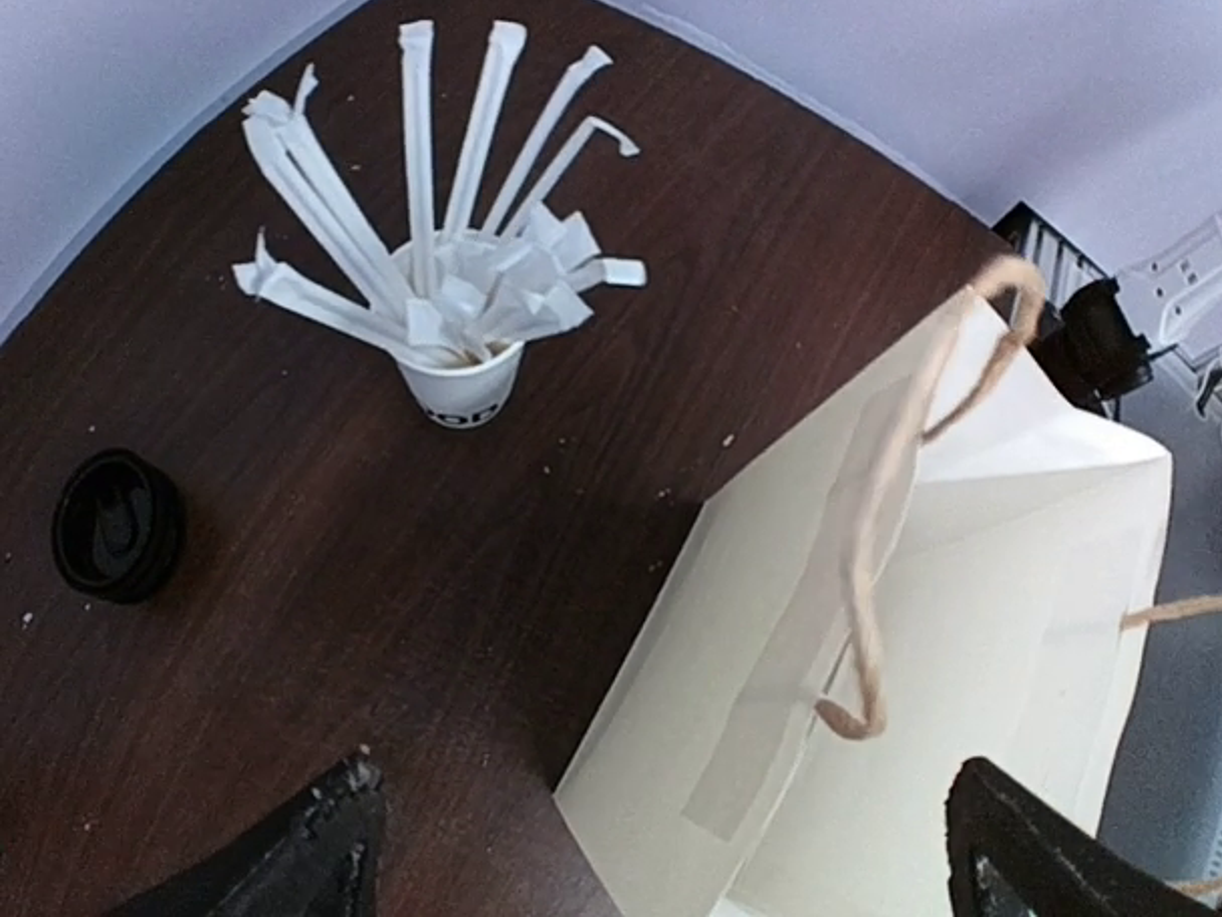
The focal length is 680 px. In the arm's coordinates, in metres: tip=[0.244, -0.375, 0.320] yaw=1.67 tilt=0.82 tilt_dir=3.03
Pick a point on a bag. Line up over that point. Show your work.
Bag: pixel (877, 525)
Going straight down, the gripper lands at: (554, 731)
Offset right in the picture ≈ 0.067 m
Offset up in the picture ≈ 0.061 m
Picture right, in the arm's axes = (cos(yaw), sin(yaw)) = (cos(1.67), sin(1.67)) = (-0.099, 0.995)
Picture up, in the arm's axes = (-sin(yaw), cos(yaw)) = (-0.995, -0.099)
Move = offset right × picture right + offset up × picture up = 0.067 × (-0.099, 0.995) + 0.061 × (-0.995, -0.099) = (-0.067, 0.061) m
Goal = tip + move = (0.244, -0.375) + (-0.067, 0.061) = (0.177, -0.314) m
Distance to move = √((-0.067)² + 0.061²) = 0.091 m
Lined up to begin with (within 0.02 m)? 0.091 ≥ 0.02, so no
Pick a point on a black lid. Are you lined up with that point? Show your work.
Black lid: pixel (117, 519)
Going straight down, the gripper lands at: (554, 731)
Offset right in the picture ≈ -0.280 m
Offset up in the picture ≈ 0.093 m
Picture right, in the arm's axes = (cos(yaw), sin(yaw)) = (cos(1.67), sin(1.67)) = (-0.099, 0.995)
Picture up, in the arm's axes = (-sin(yaw), cos(yaw)) = (-0.995, -0.099)
Move = offset right × picture right + offset up × picture up = -0.280 × (-0.099, 0.995) + 0.093 × (-0.995, -0.099) = (-0.065, -0.288) m
Goal = tip + move = (0.244, -0.375) + (-0.065, -0.288) = (0.179, -0.663) m
Distance to move = √((-0.065)² + (-0.288)²) = 0.295 m
Lined up (within 0.02 m)? 0.295 ≥ 0.02, so no
